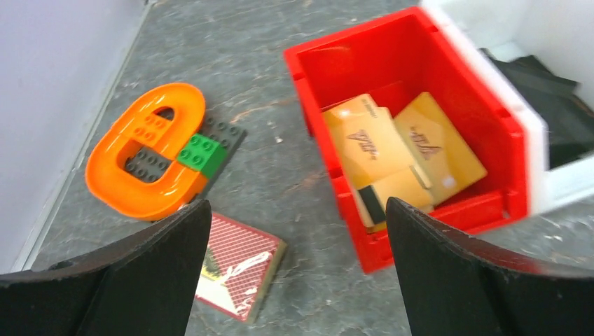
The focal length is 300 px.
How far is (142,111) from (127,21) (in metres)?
0.28

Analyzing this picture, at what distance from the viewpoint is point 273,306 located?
0.23 meters

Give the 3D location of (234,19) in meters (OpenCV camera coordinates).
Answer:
(-0.093, -0.204, 0.412)

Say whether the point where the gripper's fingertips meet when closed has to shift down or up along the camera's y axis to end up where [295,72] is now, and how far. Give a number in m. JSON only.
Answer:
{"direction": "up", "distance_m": 0.093}

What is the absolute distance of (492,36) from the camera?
0.956 feet

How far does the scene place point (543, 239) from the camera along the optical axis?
220 mm

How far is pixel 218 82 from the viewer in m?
0.36

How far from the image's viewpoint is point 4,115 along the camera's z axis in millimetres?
328

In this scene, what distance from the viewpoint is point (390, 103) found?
0.971 feet

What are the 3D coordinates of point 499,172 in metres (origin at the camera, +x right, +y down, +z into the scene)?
(0.133, 0.003, 0.202)

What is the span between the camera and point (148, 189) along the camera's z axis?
272 millimetres

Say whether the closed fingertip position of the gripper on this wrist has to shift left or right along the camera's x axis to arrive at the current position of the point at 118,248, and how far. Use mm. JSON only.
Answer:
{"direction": "left", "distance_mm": 55}

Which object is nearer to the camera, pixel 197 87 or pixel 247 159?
pixel 247 159

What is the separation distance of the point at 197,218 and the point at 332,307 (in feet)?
0.47

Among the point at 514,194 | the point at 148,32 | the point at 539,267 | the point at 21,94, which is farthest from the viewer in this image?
the point at 148,32

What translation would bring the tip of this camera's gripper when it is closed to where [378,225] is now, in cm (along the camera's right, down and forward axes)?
(6.0, 2.4, 8.1)

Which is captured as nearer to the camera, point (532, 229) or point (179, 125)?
point (532, 229)

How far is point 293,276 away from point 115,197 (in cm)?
17.7

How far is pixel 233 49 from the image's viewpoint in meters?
0.38

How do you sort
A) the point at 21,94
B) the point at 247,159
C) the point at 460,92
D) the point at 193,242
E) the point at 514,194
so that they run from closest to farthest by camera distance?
the point at 193,242, the point at 514,194, the point at 460,92, the point at 247,159, the point at 21,94

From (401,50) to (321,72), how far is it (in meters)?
0.08

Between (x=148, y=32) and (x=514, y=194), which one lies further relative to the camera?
(x=148, y=32)

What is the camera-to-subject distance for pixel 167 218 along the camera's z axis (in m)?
0.12

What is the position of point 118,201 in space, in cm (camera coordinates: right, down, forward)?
(-16.6, 3.0, 27.2)

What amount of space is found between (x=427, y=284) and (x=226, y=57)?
1.169 feet

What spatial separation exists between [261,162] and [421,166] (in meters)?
0.14

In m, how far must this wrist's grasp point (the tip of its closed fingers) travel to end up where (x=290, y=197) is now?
0.12
